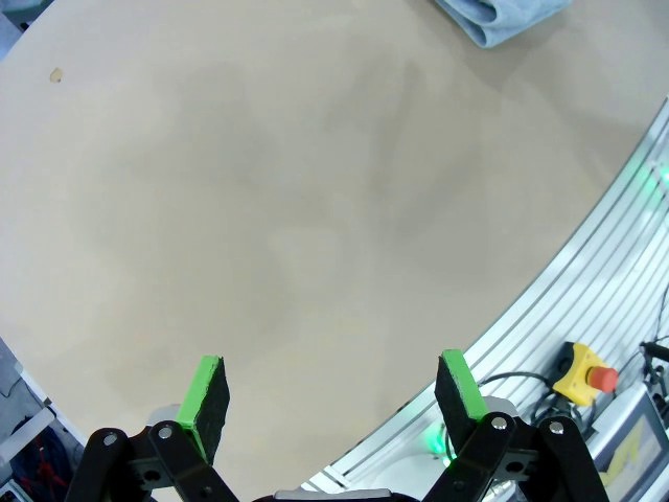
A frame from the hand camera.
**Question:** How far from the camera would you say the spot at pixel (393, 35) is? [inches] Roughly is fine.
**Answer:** It's 12 in away.

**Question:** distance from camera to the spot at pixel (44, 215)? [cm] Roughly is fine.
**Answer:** About 30 cm.

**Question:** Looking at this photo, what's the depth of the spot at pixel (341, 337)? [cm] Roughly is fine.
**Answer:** The depth is 34 cm.

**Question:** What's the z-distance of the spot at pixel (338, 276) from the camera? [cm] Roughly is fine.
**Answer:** Close to 33 cm.

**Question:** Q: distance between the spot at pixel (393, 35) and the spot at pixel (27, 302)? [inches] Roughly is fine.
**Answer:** About 18 in.

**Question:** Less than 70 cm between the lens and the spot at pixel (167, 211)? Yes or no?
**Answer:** Yes.

